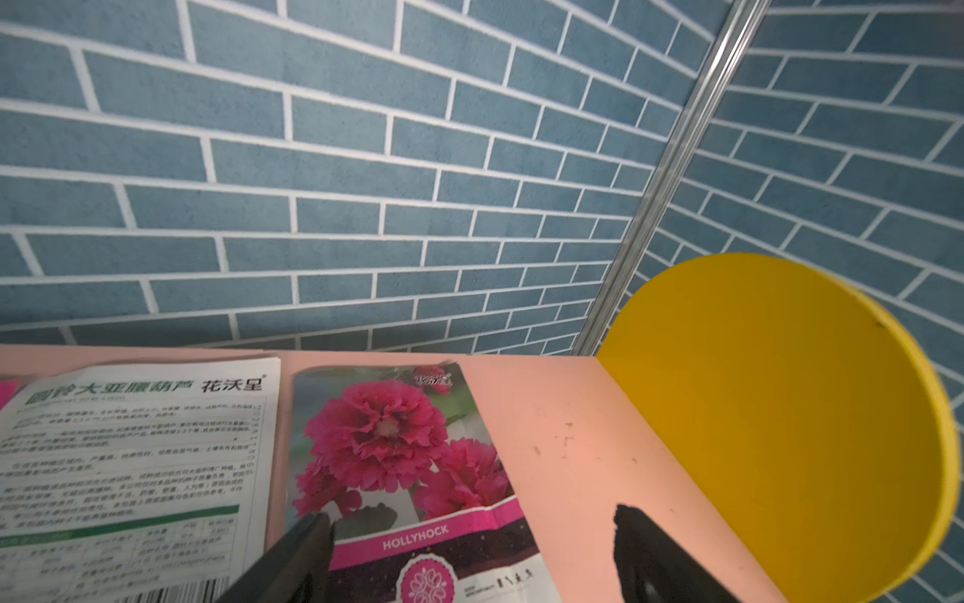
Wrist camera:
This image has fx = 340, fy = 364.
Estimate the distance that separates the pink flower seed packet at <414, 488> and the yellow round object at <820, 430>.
21.0 cm
